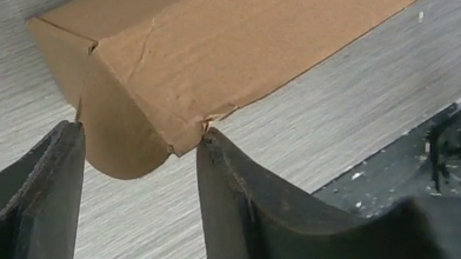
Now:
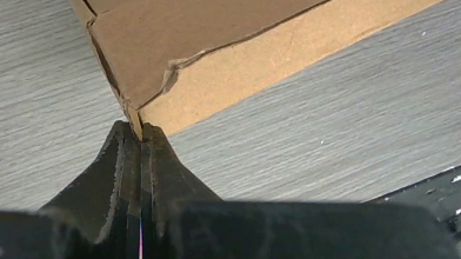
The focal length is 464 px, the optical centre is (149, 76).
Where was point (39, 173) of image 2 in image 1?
out of view
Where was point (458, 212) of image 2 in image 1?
[358, 205]
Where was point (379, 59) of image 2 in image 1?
hidden
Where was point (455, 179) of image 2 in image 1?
[354, 177]
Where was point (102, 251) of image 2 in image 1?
on the gripper
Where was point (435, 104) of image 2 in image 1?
[333, 113]
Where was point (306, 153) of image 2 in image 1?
hidden
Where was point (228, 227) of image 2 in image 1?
on the gripper
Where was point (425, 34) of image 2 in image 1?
hidden
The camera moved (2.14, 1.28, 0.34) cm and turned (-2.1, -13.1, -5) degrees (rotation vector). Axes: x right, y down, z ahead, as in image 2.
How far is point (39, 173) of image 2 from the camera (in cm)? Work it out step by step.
Match in image 1: out of view, so can't triangulate
Estimated depth ≈ 25.9 cm
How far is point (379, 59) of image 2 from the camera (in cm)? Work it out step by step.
Match in image 1: hidden, so can't triangulate
Estimated depth ≈ 28.6 cm
